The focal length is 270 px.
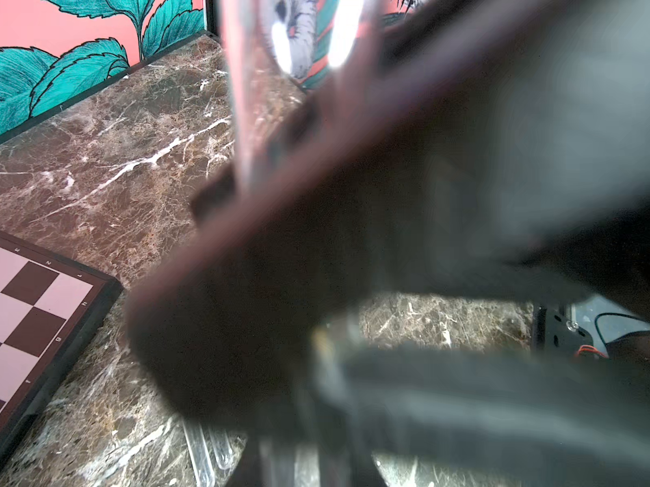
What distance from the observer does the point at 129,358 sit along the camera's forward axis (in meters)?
0.25

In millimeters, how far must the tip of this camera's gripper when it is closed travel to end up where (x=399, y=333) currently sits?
279

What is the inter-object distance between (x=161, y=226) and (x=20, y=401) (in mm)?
188

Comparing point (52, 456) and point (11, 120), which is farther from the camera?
point (11, 120)

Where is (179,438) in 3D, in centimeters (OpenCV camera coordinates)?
(-13.2, 16.5, 24.0)

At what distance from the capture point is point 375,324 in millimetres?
347

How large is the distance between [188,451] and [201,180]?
0.29m

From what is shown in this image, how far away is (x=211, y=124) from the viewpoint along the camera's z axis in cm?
41.4

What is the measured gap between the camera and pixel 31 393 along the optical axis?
0.20m

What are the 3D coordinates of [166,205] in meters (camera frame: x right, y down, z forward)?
(-0.204, -0.045, 0.333)

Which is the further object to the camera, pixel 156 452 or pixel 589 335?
pixel 589 335

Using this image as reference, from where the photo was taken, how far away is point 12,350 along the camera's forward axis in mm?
206

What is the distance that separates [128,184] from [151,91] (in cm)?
17.7

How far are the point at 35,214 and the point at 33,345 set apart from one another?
0.15 meters

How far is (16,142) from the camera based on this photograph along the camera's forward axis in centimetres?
30.7

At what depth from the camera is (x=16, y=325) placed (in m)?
0.21

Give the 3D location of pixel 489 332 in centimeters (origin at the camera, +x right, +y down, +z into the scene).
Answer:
(21.8, 11.1, 39.1)

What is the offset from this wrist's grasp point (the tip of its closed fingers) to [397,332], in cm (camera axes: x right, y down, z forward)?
(9.7, 5.4, 25.5)

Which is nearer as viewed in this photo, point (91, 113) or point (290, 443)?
point (290, 443)

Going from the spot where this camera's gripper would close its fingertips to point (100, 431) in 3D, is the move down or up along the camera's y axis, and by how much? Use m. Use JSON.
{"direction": "down", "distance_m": 0.106}

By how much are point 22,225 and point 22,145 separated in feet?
0.38

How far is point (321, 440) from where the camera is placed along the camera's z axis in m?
0.07

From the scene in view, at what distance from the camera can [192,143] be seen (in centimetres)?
38.7

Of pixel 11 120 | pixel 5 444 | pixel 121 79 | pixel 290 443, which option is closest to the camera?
pixel 290 443

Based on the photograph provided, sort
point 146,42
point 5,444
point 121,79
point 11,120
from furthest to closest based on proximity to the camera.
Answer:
point 146,42 > point 121,79 > point 11,120 > point 5,444

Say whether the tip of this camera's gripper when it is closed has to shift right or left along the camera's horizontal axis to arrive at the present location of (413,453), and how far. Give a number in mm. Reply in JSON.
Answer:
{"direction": "right", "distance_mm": 30}

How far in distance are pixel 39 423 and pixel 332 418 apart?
30.0cm
